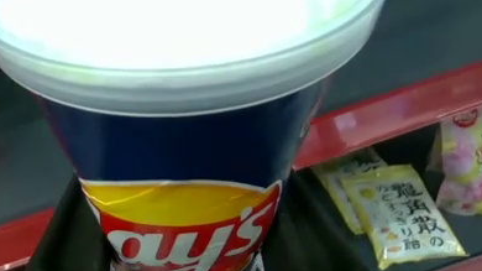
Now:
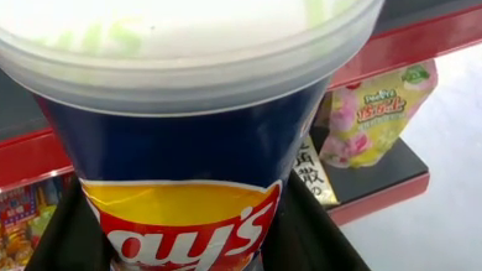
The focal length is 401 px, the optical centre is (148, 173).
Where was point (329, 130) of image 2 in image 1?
[444, 174]
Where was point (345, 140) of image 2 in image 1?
[466, 184]
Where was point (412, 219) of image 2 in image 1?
out of view
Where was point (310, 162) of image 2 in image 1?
[426, 210]
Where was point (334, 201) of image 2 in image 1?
[461, 252]
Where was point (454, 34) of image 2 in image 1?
out of view
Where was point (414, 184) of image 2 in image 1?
out of view
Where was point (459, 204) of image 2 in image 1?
out of view
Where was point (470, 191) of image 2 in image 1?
out of view
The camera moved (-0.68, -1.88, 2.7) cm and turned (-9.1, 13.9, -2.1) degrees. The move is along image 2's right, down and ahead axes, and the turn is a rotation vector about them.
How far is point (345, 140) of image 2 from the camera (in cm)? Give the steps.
Same point in image 1: (466, 184)
Lens distortion: too large to triangulate
Depth by eye: about 71.4 cm
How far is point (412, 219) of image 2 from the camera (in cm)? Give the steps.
Same point in image 1: out of view, so can't triangulate
Depth by eye: about 130.4 cm
